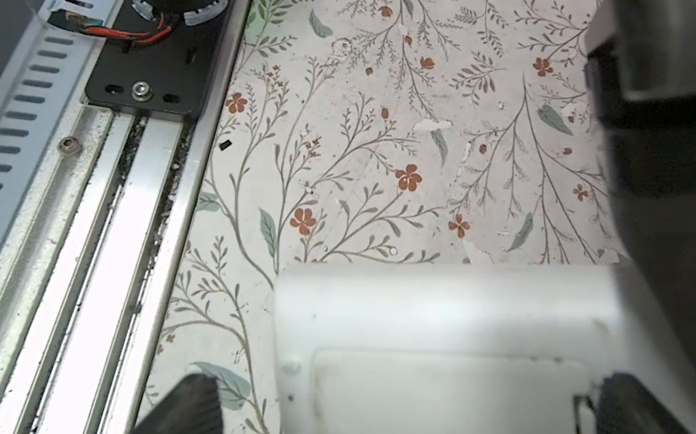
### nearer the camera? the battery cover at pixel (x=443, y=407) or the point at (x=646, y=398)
The point at (x=646, y=398)

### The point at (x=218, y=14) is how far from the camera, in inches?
14.4 in

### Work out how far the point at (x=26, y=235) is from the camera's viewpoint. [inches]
12.1 in

